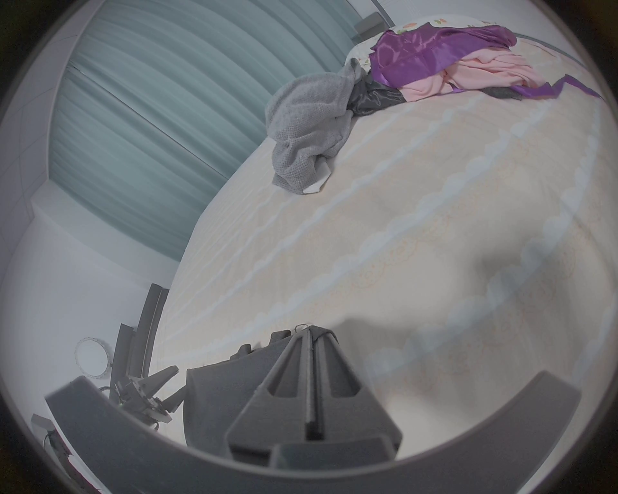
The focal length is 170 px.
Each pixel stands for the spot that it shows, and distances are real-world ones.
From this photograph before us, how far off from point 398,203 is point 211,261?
0.43 metres

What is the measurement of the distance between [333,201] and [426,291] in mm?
132

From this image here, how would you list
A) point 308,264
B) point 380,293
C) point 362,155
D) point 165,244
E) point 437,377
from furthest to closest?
point 165,244
point 362,155
point 308,264
point 380,293
point 437,377

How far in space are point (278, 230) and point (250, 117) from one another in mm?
1300

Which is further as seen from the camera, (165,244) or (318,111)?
(165,244)

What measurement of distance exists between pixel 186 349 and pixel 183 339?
4.7cm

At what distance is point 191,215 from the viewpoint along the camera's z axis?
5.187ft

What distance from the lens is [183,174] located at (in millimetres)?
1231

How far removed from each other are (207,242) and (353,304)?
56.3 centimetres

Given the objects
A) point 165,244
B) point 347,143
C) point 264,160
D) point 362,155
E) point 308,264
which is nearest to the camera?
point 308,264

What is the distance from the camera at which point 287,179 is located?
0.699 ft

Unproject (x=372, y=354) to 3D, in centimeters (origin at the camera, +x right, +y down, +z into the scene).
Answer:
(4.0, 6.7, 9.1)

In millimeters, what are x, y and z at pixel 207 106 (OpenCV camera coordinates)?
(-750, -1043, 882)

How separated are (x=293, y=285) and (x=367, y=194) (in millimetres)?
117

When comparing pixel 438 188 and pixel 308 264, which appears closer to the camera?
pixel 438 188

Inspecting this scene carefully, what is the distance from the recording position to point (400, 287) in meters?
0.10

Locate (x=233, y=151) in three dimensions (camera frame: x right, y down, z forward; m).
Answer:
(-0.628, -0.794, 1.194)

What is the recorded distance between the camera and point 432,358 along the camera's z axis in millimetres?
68

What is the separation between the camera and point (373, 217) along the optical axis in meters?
0.14

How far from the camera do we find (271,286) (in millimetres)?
187

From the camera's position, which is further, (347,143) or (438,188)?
(347,143)

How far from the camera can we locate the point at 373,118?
221mm

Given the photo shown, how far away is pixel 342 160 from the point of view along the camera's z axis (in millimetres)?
215
